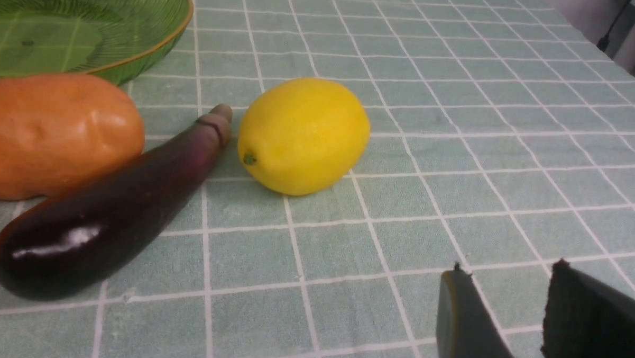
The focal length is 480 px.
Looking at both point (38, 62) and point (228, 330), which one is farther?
point (38, 62)

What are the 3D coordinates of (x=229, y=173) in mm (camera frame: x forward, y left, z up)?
(301, 55, 3)

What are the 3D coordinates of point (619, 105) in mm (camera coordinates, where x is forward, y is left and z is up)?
(427, -268, 66)

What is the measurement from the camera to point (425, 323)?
0.238 metres

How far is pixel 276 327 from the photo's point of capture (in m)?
0.227

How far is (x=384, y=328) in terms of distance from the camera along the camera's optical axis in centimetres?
23.3

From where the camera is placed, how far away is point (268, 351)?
21.7 centimetres

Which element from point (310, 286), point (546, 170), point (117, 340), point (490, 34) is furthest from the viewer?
point (490, 34)

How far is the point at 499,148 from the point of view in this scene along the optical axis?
357 mm

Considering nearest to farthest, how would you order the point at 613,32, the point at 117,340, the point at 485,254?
1. the point at 117,340
2. the point at 485,254
3. the point at 613,32

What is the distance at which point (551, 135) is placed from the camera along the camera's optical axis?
1.239 feet

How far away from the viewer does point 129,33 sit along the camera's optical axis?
1.345 feet

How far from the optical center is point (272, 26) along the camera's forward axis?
0.457 metres

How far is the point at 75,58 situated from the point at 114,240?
21.9 cm

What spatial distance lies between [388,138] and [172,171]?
0.534 ft

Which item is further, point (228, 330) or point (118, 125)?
point (118, 125)

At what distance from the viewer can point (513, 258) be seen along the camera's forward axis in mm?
277

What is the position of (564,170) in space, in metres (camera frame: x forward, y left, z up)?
(0.346, -0.178, 0.006)

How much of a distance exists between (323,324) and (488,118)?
23.6cm

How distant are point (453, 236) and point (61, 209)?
20.7 cm

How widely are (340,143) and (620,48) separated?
2.443 ft

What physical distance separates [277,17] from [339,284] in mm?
311

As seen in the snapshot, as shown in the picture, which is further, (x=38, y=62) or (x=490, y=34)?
(x=490, y=34)
